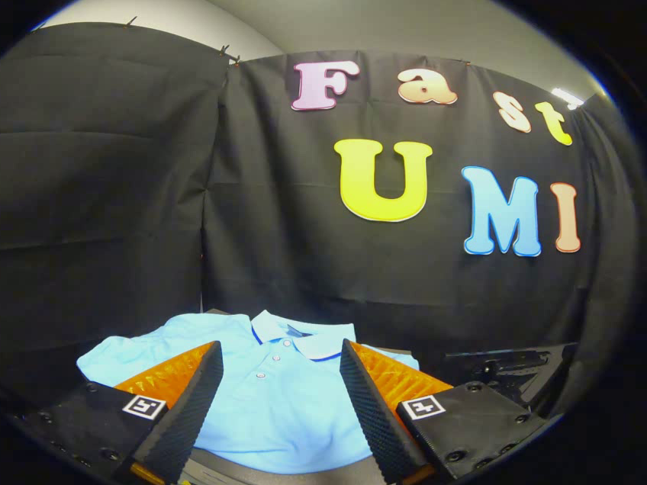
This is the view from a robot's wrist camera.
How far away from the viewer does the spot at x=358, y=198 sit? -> approximately 747 mm
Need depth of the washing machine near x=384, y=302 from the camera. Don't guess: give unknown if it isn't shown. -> unknown
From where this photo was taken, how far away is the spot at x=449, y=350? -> approximately 665 mm
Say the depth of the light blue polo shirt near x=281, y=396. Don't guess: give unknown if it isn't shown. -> approximately 187 mm
